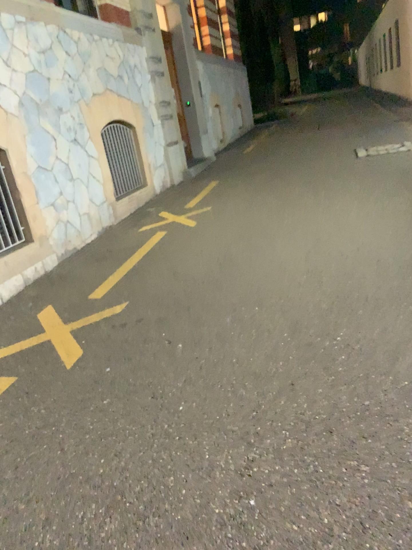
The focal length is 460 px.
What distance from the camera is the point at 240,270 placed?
410 cm

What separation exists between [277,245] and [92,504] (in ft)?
10.3

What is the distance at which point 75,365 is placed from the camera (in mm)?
3041

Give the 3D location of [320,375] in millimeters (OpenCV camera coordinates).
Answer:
(619, 576, 2475)

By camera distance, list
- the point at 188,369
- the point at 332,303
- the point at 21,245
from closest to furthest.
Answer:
the point at 188,369 → the point at 332,303 → the point at 21,245

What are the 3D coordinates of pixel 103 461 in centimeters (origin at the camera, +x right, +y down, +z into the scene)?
(-47, 89, 213)

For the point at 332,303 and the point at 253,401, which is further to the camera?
the point at 332,303

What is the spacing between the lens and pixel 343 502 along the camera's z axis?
1.72 metres

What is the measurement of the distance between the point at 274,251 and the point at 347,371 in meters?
2.08

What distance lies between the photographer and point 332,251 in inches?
162

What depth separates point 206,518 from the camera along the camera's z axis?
1748 millimetres

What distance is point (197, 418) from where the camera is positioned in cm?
231

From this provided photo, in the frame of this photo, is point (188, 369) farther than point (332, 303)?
No

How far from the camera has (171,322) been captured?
337 centimetres

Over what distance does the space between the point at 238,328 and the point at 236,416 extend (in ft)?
2.95

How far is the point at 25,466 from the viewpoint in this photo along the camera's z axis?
220 cm

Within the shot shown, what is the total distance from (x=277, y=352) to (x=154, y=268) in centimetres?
203

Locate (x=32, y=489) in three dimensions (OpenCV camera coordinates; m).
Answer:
(-0.77, 0.98, 2.05)

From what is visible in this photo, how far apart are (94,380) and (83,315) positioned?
101cm

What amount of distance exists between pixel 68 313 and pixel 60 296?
517 millimetres

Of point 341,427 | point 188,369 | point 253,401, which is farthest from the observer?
point 188,369

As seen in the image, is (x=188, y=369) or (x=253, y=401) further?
(x=188, y=369)

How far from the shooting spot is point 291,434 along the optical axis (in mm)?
2096
